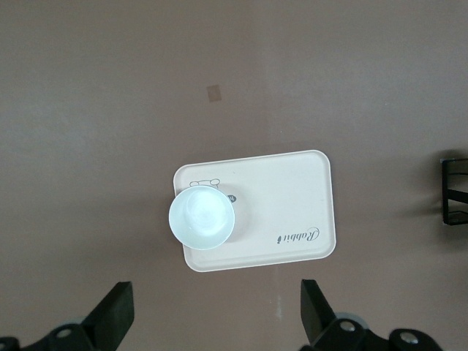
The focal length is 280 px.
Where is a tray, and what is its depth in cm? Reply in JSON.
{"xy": [278, 193], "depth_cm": 56.2}
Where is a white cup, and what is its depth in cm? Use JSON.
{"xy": [202, 219], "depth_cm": 55.5}
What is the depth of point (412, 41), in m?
0.527
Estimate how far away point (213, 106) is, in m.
0.544
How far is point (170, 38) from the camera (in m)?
0.528
